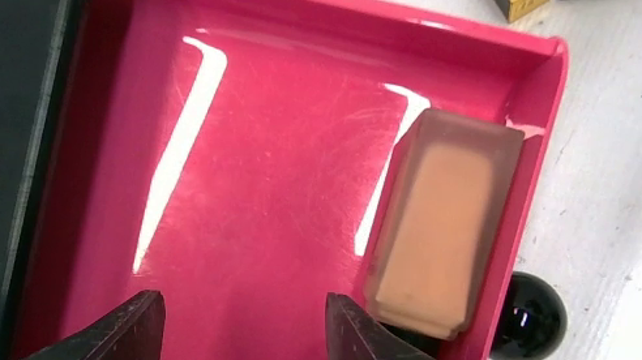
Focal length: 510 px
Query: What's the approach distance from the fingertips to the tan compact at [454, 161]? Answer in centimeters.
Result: Still 4.1 centimeters.
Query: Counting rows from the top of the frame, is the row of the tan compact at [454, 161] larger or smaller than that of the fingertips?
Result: The row number is smaller for the tan compact at [454, 161].
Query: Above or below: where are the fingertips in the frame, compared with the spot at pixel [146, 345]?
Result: The fingertips appear above the spot at pixel [146, 345] in the frame.
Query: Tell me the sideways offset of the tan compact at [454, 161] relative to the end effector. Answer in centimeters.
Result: Looks like 6.6 centimeters to the right.
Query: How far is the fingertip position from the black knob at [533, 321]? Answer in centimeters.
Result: The black knob at [533, 321] is 9.1 centimeters away.
